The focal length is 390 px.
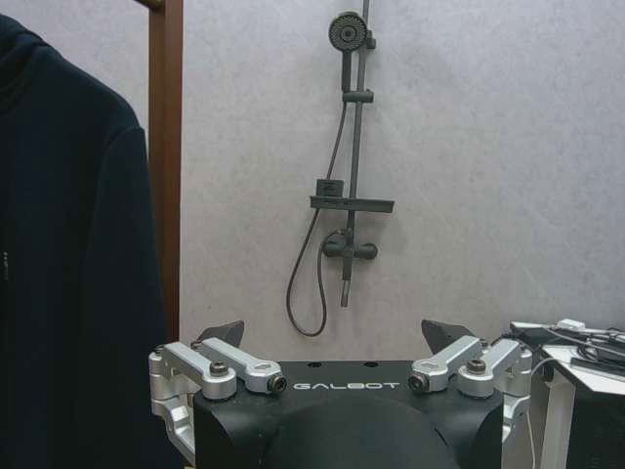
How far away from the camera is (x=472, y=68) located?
1.309 metres

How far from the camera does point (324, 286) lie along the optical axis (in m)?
1.445

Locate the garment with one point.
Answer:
[67,264]

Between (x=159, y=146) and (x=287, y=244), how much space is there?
0.871 m

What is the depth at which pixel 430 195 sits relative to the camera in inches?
53.78

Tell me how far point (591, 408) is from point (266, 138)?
4.385 ft

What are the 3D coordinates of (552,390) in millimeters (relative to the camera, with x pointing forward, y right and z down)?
(1150, 715, 455)

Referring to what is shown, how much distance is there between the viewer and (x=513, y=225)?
1.336 m

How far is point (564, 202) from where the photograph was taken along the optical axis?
1307 millimetres

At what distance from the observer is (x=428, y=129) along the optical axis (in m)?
1.348

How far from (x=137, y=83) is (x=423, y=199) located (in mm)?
1176

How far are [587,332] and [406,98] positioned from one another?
95.0cm

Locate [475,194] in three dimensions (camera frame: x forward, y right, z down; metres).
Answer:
(1.345, 0.562, -0.157)

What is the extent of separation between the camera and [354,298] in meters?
1.434

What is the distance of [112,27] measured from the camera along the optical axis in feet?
4.843
